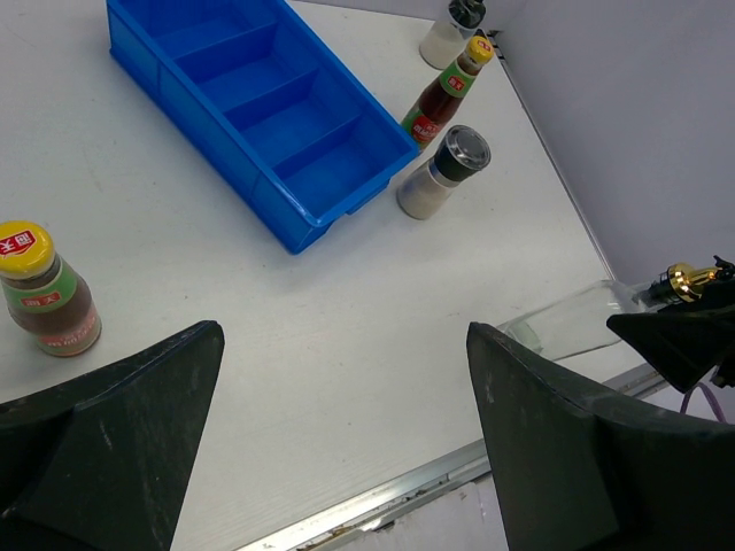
* **depth of the yellow-capped sauce bottle at x=46, y=295:** 28.9 centimetres
* **camera range to the surface at x=472, y=181:** 71.1 centimetres
* **d(the yellow-capped sauce bottle at x=46, y=295, the surface at x=685, y=147):** 84.2 centimetres
* **camera depth of the surface at x=363, y=111:** 58.1 centimetres
* **nearest pick (the surface at x=186, y=272, the surface at x=267, y=49):** the surface at x=186, y=272
* **camera range to the surface at x=685, y=147:** 69.1 centimetres
* **distance camera to the surface at x=363, y=390:** 50.9 centimetres
